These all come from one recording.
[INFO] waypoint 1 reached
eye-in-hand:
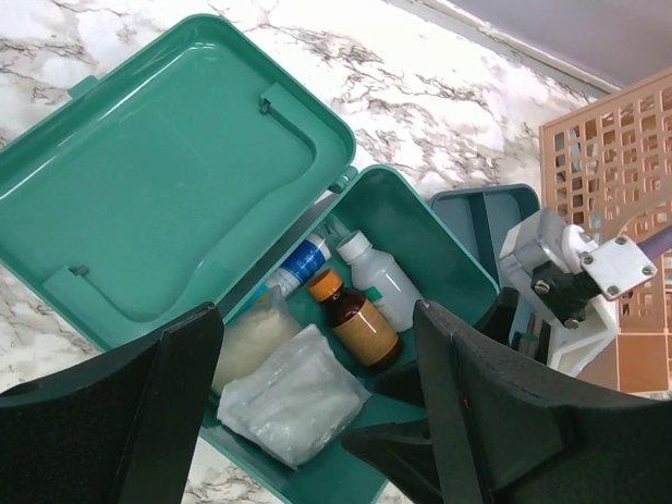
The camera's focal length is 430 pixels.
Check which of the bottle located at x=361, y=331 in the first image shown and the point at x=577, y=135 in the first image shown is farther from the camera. point at x=577, y=135 in the first image shown
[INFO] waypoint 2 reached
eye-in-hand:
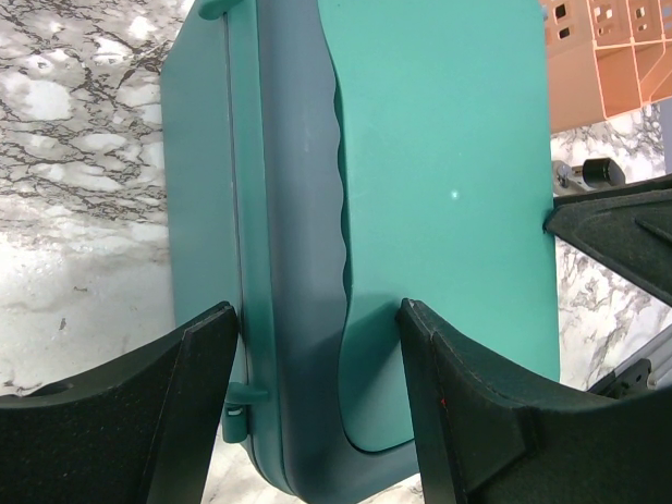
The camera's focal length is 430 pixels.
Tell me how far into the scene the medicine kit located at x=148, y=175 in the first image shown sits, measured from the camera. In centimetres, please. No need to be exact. 29
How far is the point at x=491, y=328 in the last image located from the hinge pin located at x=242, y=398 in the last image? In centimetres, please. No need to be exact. 10
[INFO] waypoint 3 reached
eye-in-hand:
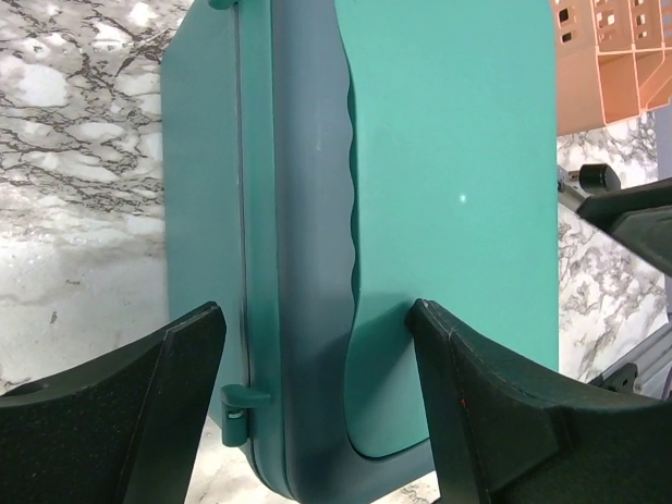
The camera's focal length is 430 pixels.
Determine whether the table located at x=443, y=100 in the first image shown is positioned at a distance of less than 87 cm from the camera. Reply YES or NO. YES.
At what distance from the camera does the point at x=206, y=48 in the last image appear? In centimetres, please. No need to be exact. 16
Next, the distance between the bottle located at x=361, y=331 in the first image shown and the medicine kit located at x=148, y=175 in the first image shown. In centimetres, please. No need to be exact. 21
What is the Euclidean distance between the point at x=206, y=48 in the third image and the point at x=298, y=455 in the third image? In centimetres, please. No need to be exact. 15
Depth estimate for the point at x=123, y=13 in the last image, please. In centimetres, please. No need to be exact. 23
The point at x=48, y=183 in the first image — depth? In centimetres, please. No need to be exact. 27
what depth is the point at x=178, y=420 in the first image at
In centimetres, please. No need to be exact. 11
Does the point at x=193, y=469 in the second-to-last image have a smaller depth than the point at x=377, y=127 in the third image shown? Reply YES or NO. YES.
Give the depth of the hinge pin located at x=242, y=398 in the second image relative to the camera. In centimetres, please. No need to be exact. 13
